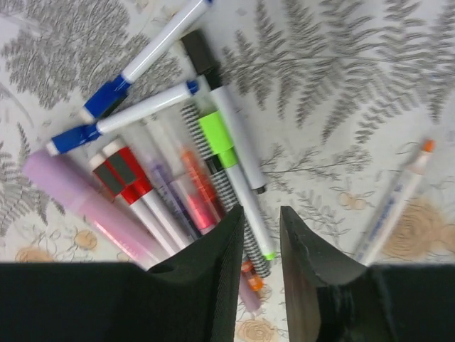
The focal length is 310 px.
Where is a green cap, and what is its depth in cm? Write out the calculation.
Location: (211, 122)
Edge pixels: (207, 114), (231, 166)
Apparent size = √((231 - 207)² + (166 - 114)²) = 57 px
Real size ≈ 3.5 cm
Distance from the camera = focal length · real size / apparent size = 310 · 3.5 / 57 = 19.0 cm
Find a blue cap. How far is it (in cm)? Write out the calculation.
Location: (82, 135)
Edge pixels: (55, 146), (96, 128)
Apparent size = √((96 - 55)² + (146 - 128)²) = 45 px
Real size ≈ 3.1 cm
Distance from the camera = focal length · real size / apparent size = 310 · 3.1 / 45 = 21.4 cm
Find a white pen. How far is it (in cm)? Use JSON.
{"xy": [412, 174], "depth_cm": 19.2}
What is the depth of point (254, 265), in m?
0.219
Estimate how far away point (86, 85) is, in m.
0.200
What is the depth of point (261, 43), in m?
0.179
